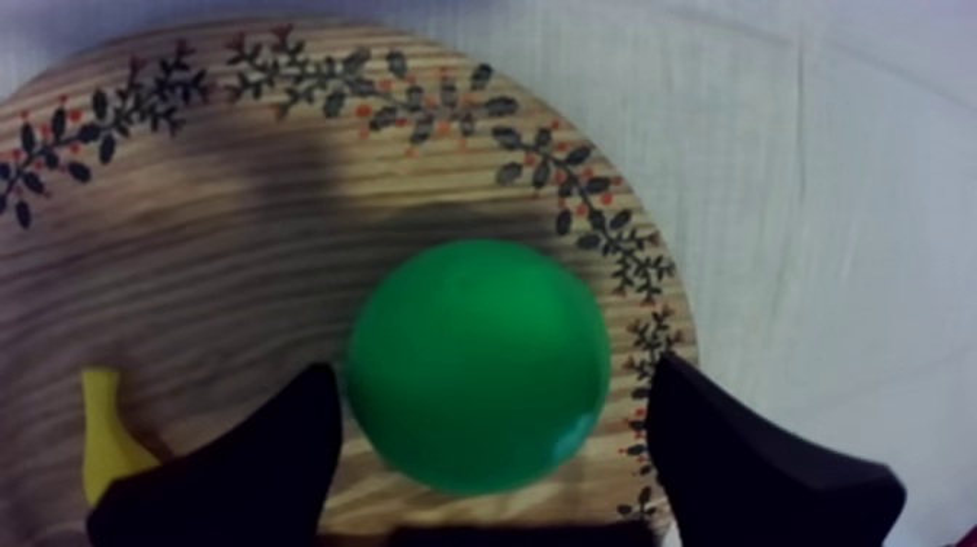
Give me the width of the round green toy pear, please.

Around 67 millimetres, I'd say.

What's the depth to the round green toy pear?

Estimated at 129 millimetres.

